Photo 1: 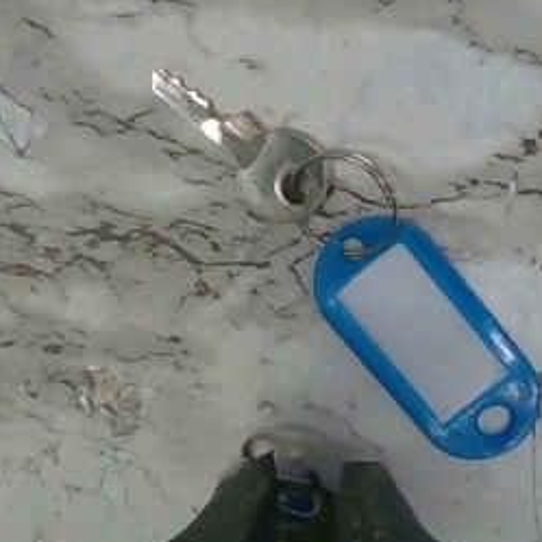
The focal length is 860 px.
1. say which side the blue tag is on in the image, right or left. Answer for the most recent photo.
right
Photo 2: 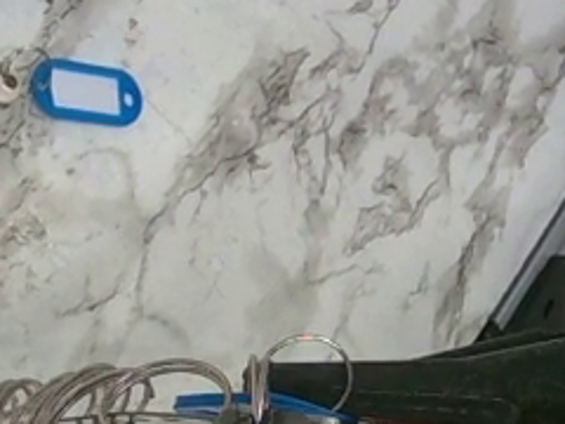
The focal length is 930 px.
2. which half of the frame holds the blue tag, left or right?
left
